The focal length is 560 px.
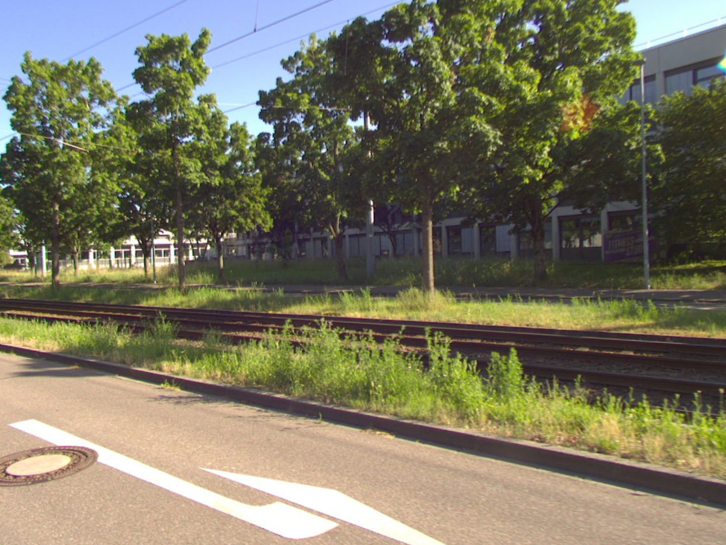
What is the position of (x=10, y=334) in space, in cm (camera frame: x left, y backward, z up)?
(739, -1111, -127)

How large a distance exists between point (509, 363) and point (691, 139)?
22419 millimetres

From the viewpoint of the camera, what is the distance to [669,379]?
7.25 metres

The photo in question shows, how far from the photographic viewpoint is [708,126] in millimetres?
27191

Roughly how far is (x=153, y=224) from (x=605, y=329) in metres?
39.9

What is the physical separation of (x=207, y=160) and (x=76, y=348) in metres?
15.7

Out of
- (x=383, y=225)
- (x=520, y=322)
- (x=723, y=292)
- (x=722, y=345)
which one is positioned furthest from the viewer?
(x=383, y=225)

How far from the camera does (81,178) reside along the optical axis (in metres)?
26.4

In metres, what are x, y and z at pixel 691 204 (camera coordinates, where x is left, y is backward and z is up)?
(-16.49, -30.26, 3.37)

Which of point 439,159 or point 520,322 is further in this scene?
point 439,159

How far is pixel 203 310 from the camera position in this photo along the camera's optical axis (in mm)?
18967

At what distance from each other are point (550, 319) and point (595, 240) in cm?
3765

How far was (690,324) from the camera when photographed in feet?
38.2

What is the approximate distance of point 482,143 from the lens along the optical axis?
1338 centimetres

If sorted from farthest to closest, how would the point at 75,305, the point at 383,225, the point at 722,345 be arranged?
the point at 383,225
the point at 75,305
the point at 722,345

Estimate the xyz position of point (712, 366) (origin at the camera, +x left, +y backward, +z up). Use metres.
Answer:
(-4.84, -8.43, -1.26)

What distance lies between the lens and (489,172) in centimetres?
1467

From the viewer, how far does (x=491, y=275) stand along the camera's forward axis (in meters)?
29.2

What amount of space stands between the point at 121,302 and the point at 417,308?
45.3 feet

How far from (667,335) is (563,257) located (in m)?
27.4

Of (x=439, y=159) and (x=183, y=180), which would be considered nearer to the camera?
(x=439, y=159)

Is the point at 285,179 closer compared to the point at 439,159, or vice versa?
the point at 439,159

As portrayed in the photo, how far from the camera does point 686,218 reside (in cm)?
2700
